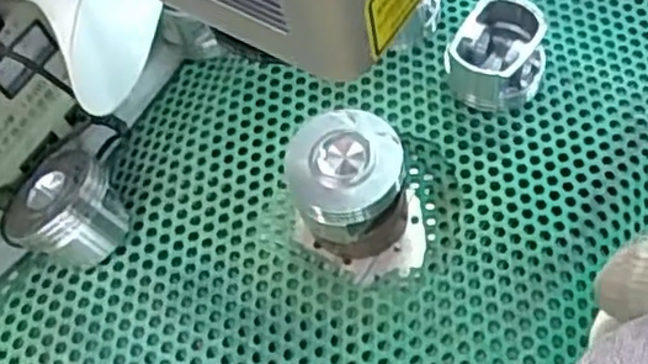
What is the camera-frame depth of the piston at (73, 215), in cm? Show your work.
Edges: (91, 153), (11, 245)
Actual size parallel to the image plane: about 8.6 cm
Apparent size = sqrt((91 - 11)^2 + (245 - 153)^2) = 122 px
Focal length: about 790 px
Distance from the camera = focal length * actual size / apparent size = 790 * 8.6 / 122 = 55.7 cm
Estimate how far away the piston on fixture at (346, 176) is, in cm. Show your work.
Edges: (345, 108), (346, 260)
Actual size parallel to the image plane: about 10.2 cm
Apparent size = sqrt((346 - 345)^2 + (260 - 108)^2) = 152 px
Distance from the camera = focal length * actual size / apparent size = 790 * 10.2 / 152 = 53.0 cm
